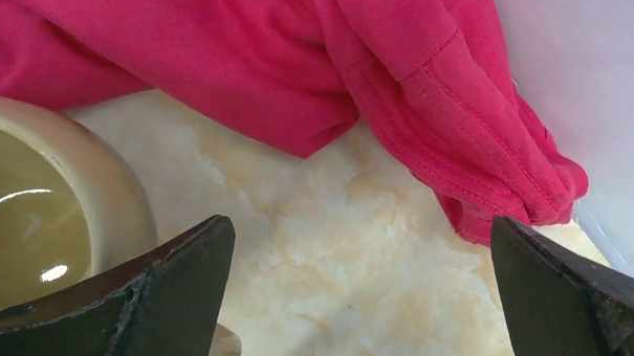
Input: How far must the end effector move forward until its tips are level with the red cloth at <301, 22>?
Output: About 100 mm
Input: Does the TCP fall short of the cream mug at <29, 208> after 60 mm along its heading? Yes or no?
Output: No
Input: Within 17 mm, is the end effector aimed at the red cloth at <301, 22>? Yes or no?
Output: No
Input: Give the lateral move that would center the gripper on the cream mug at <29, 208>.
Output: Left 139 mm
